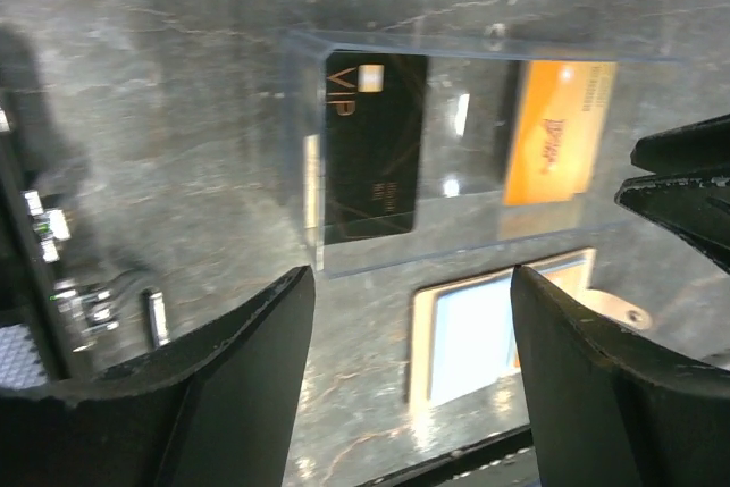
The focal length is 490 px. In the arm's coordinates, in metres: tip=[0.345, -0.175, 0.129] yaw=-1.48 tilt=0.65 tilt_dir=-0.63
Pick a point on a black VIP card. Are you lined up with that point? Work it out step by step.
Black VIP card: at (376, 83)
Where the gripper would land if it went straight down: (329, 193)
Offset right in the picture: about 0.022 m
Offset up in the picture: about 0.046 m
Picture right, in the arm's axes = (cos(yaw), sin(yaw)) = (cos(-1.48), sin(-1.48)) = (0.091, -0.996)
Picture up, in the arm's axes = (-sin(yaw), cos(yaw)) = (0.996, 0.091)
Move = offset right * picture right + offset up * picture up = 0.022 * (0.091, -0.996) + 0.046 * (0.996, 0.091) = (0.048, -0.018) m
Goal = tip + move = (0.345, -0.175) + (0.048, -0.018) = (0.393, -0.193) m
Distance to move = sqrt(0.048^2 + (-0.018)^2) = 0.051 m
Lined up (within 0.02 m)? 0.051 >= 0.02, so no
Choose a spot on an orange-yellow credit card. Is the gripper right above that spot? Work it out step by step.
Orange-yellow credit card: at (562, 106)
Where the gripper would land if it went straight down: (329, 193)
Offset right in the picture: about 0.137 m
Offset up in the picture: about 0.026 m
Picture right, in the arm's axes = (cos(yaw), sin(yaw)) = (cos(-1.48), sin(-1.48)) = (0.091, -0.996)
Picture up, in the arm's axes = (-sin(yaw), cos(yaw)) = (0.996, 0.091)
Move = offset right * picture right + offset up * picture up = 0.137 * (0.091, -0.996) + 0.026 * (0.996, 0.091) = (0.038, -0.134) m
Goal = tip + move = (0.345, -0.175) + (0.038, -0.134) = (0.383, -0.309) m
Distance to move = sqrt(0.038^2 + (-0.134)^2) = 0.139 m
Lined up (within 0.02 m)? 0.139 >= 0.02, so no
